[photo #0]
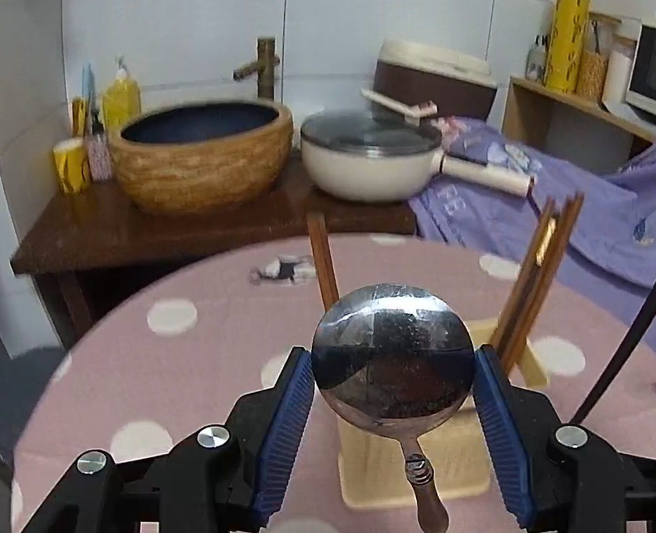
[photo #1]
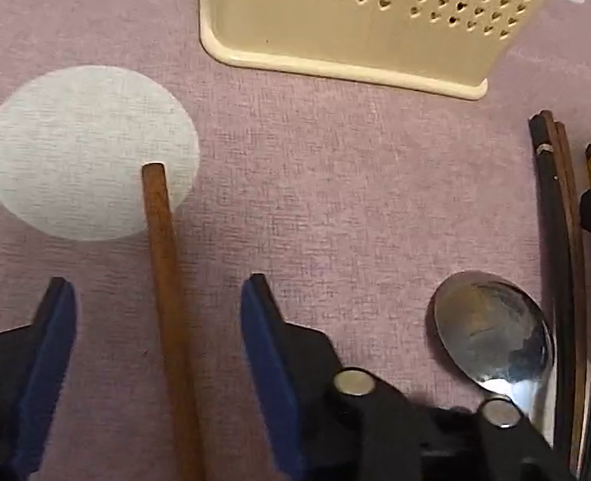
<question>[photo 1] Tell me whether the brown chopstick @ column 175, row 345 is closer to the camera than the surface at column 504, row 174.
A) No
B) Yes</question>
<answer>B</answer>
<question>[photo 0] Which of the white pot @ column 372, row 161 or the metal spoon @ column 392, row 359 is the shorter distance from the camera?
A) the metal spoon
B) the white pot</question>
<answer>A</answer>
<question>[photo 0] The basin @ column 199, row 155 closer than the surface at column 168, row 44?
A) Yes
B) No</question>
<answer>A</answer>
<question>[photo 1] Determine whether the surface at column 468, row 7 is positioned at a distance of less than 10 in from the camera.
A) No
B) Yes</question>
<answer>B</answer>
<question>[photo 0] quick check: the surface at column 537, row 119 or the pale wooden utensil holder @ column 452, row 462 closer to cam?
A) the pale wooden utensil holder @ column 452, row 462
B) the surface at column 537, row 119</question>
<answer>A</answer>
